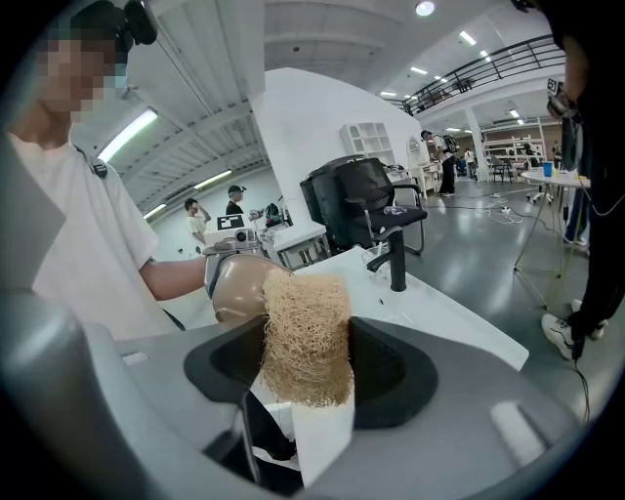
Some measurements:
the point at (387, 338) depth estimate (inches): 2.4
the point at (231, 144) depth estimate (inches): 115.6
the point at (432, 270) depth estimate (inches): 40.5
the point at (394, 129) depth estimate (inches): 105.4
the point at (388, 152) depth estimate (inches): 106.3
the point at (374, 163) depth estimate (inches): 52.3
